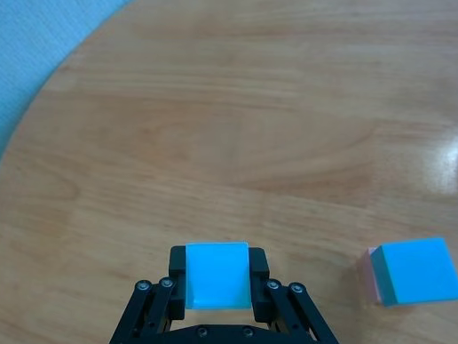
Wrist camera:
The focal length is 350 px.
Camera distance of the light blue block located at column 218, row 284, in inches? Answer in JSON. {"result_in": 6.1}
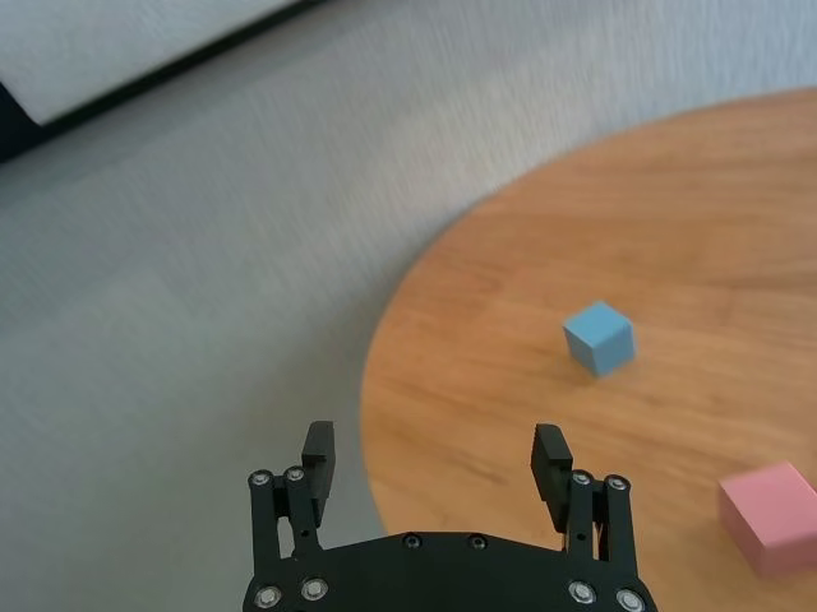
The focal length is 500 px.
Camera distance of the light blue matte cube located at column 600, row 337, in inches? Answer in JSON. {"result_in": 12.1}
